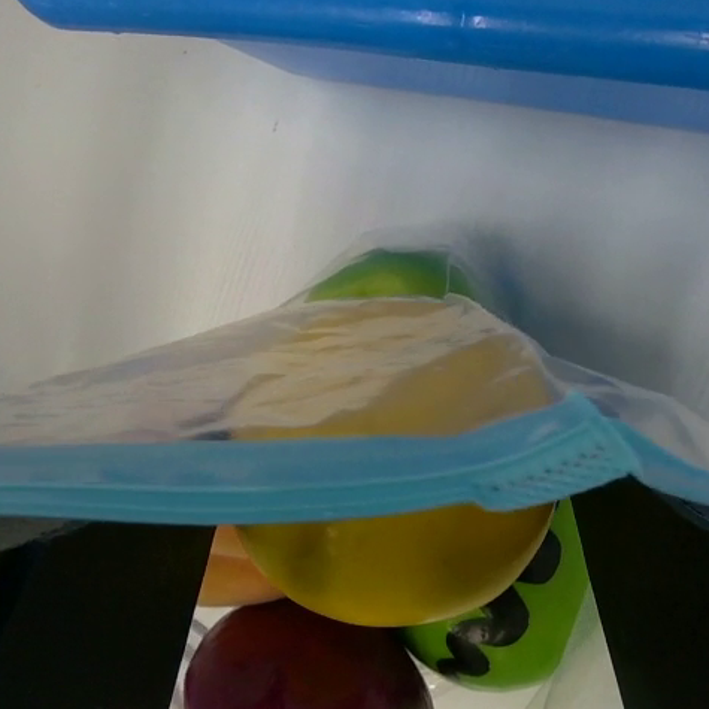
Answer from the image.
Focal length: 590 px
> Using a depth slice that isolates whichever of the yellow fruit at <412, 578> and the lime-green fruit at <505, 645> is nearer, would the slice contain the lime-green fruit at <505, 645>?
No
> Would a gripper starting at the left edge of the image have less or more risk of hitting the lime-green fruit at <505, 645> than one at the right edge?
Less
